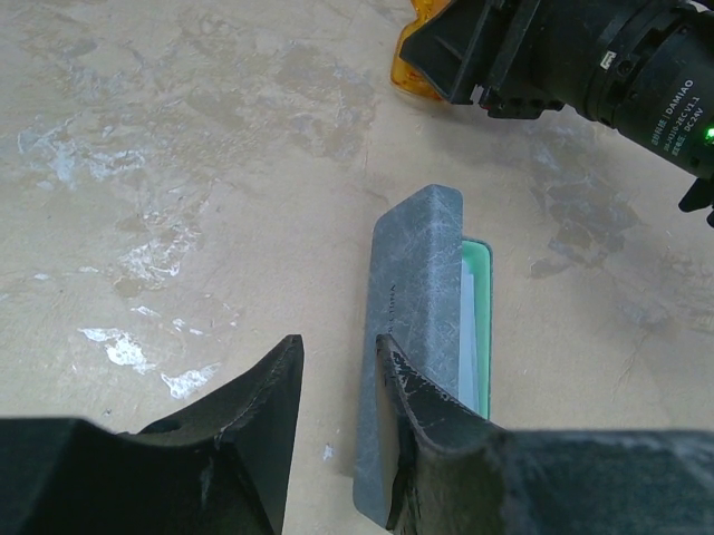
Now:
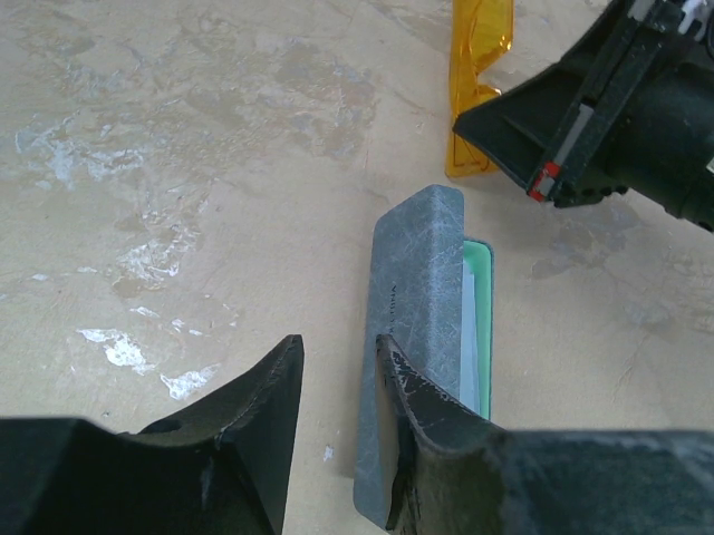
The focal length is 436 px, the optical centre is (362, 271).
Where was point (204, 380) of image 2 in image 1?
[205, 379]
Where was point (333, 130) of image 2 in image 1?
[332, 131]
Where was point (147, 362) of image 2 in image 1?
[148, 361]
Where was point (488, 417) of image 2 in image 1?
[487, 417]
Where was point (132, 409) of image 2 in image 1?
[132, 408]
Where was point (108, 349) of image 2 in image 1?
[109, 348]
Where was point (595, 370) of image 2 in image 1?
[594, 370]
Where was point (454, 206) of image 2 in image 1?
[452, 206]
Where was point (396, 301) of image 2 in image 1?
[395, 300]
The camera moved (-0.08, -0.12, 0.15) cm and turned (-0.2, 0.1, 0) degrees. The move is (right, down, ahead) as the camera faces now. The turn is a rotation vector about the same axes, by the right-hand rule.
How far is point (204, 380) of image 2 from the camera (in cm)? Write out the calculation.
In image 1: (205, 379)
Lens distortion: small
Corrected for the turn = (205, 379) rotated by (0.2, -0.1, 0) degrees = (204, 377)
Disparity in y = 377 − 380 = -3 px, too small to triangulate
Depth ≈ 23.8 cm
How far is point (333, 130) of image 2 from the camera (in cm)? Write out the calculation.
In image 1: (332, 131)
Lens distortion: small
Corrected for the turn = (332, 131) rotated by (0.2, -0.1, 0) degrees = (331, 129)
Disparity in x = 331 − 333 = -2 px, too small to triangulate
Depth ≈ 29.4 cm
